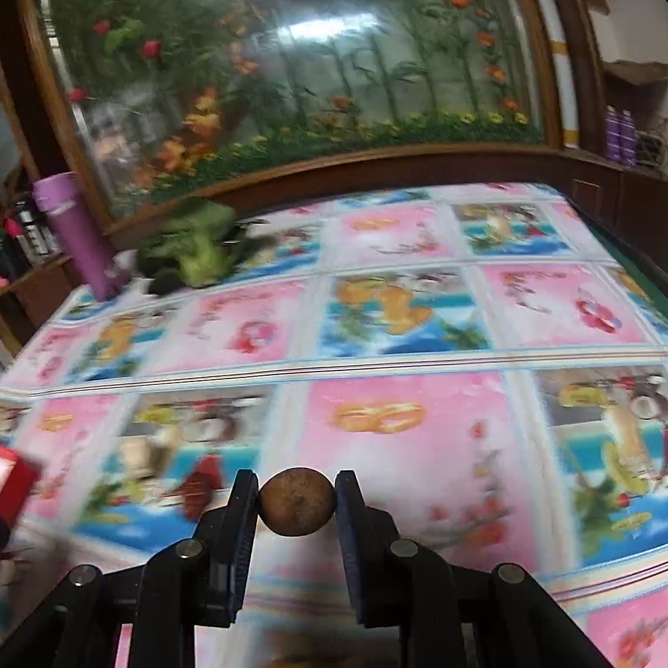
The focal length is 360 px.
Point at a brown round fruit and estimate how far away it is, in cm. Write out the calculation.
Pixel: (298, 499)
Edges: (297, 467), (297, 536)
Span in pixels = 536 - 467 = 69 px
True span: about 2.3 cm
Distance from the camera = focal length * true span / span in pixels = 360 * 2.3 / 69 = 12.0 cm
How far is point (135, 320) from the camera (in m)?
0.38
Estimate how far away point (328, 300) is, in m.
0.30
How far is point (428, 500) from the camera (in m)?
0.15
